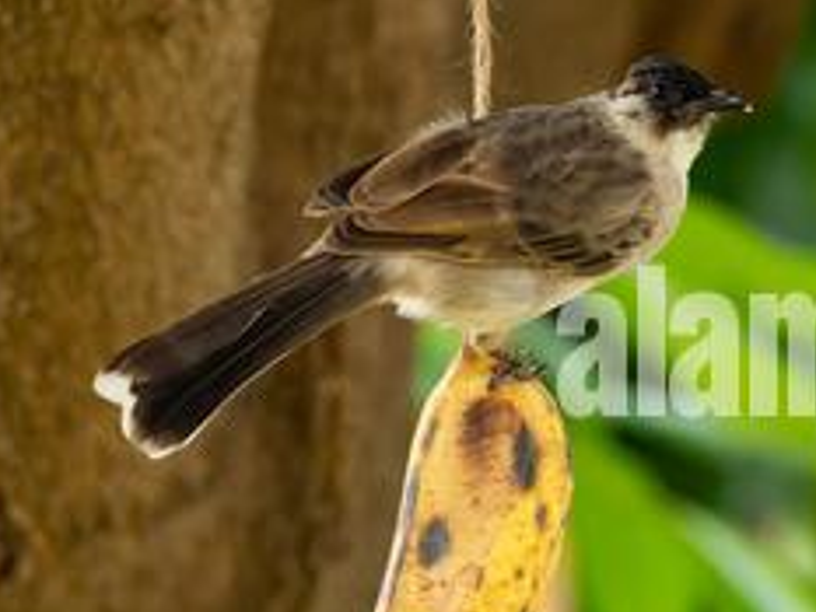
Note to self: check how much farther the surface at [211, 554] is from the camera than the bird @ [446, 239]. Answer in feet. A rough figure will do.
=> My estimate is 2 feet.
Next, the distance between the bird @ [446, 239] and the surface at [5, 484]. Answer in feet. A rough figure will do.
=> Straight line: 2 feet.
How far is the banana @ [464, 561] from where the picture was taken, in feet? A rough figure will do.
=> 4 feet, roughly.
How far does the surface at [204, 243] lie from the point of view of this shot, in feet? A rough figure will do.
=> It's 6 feet away.
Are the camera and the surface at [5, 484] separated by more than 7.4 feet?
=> no
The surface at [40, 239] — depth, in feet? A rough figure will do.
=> Estimated at 6 feet.
